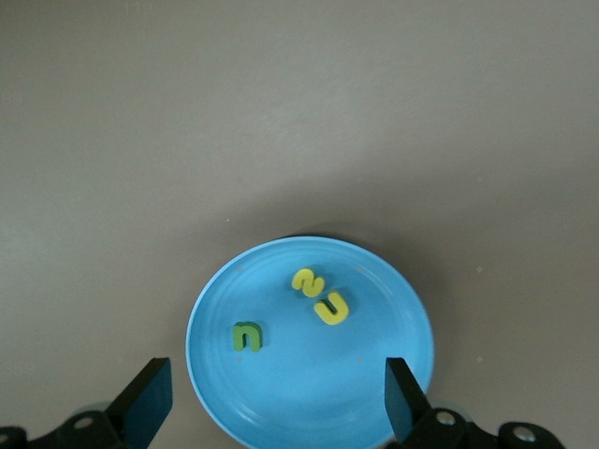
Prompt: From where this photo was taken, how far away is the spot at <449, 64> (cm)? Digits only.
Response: 26.5

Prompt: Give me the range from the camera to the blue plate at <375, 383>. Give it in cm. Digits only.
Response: 30.6

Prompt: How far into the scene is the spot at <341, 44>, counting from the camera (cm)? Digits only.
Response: 26.6

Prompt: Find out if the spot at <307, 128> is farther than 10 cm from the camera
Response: yes

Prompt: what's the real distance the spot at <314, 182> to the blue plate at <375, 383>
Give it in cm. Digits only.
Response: 17.7

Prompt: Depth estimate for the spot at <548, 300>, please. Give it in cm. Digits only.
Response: 29.4

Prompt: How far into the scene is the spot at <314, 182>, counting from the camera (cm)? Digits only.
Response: 28.6

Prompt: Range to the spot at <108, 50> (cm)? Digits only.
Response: 27.4

